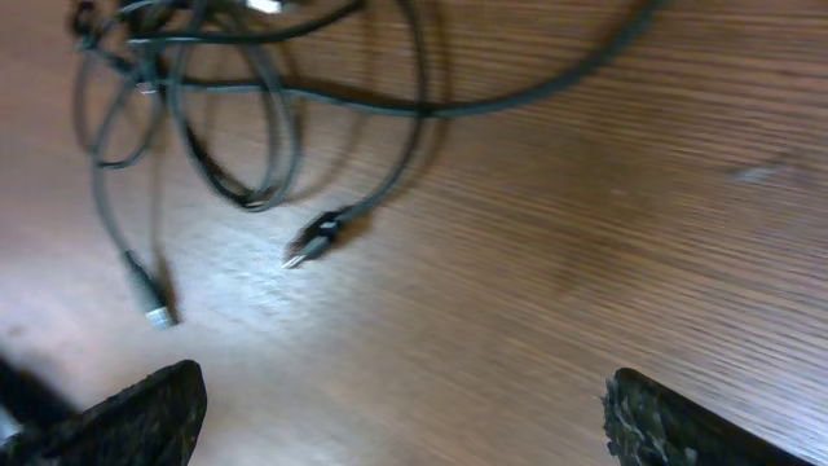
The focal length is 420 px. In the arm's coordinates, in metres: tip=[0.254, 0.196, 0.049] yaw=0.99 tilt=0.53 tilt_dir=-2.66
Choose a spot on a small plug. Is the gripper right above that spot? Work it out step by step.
Small plug: at (148, 291)
Where the gripper would land: (490, 302)
Error right in the image ≈ -0.202 m
Error up in the image ≈ -0.028 m, after correcting for the viewing angle (in raw pixels, the point is above the landing spot)
Image right, in the arm's axes = (cos(yaw), sin(yaw)) = (cos(0.99), sin(0.99)) = (0.549, 0.836)
Image up, in the arm's axes = (-sin(yaw), cos(yaw)) = (-0.836, 0.549)
Move = error right × image right + error up × image up = -0.202 × (0.549, 0.836) + (-0.028) × (-0.836, 0.549) = (-0.087, -0.184) m
Target = tip + move = (0.254, 0.196) + (-0.087, -0.184) = (0.167, 0.012) m
Distance to move = √((-0.087)² + (-0.184)²) = 0.204 m
Lined up (within 0.02 m)? 0.204 ≥ 0.02, so no
